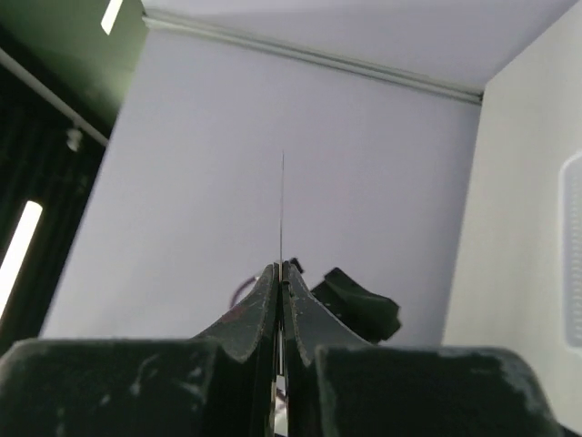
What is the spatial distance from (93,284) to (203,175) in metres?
0.391

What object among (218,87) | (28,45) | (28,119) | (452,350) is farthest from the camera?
(28,119)

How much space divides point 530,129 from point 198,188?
2.486ft

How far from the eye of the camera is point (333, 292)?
41.5cm

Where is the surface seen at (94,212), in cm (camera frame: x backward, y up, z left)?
(-92.3, 2.3, 51.3)

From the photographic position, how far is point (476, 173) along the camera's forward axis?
33.67 inches

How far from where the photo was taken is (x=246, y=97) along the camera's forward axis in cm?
98.2

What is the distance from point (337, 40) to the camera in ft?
2.995

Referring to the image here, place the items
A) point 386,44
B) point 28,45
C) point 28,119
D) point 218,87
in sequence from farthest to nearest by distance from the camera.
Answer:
1. point 28,119
2. point 28,45
3. point 218,87
4. point 386,44

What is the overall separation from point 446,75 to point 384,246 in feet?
1.592

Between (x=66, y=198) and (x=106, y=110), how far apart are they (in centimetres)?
91.6

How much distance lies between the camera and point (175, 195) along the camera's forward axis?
0.934 meters

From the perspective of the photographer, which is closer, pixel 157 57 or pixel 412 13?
pixel 412 13

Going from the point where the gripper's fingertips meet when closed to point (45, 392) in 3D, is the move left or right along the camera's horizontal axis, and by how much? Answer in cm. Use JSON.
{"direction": "left", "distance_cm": 1.7}

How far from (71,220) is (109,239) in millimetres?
2827

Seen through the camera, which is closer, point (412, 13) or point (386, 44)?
point (412, 13)

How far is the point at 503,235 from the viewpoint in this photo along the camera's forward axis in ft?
2.261

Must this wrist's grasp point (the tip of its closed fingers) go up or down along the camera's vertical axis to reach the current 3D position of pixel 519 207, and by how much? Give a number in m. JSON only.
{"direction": "up", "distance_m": 0.047}

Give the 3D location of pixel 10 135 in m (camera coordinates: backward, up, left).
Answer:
(-2.968, 0.727, 2.364)

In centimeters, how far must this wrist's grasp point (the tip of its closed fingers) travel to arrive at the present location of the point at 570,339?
47.0

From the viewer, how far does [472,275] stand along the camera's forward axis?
766 mm

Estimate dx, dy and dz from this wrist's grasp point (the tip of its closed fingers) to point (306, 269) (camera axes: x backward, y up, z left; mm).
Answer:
(-761, -101, -42)

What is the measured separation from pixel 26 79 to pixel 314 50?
307.4 cm

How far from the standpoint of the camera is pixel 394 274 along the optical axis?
3.001 feet

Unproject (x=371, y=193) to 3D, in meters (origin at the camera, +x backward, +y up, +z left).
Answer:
(-0.947, 0.075, -0.214)

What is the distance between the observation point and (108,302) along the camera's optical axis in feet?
2.898

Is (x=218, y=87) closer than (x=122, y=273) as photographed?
No
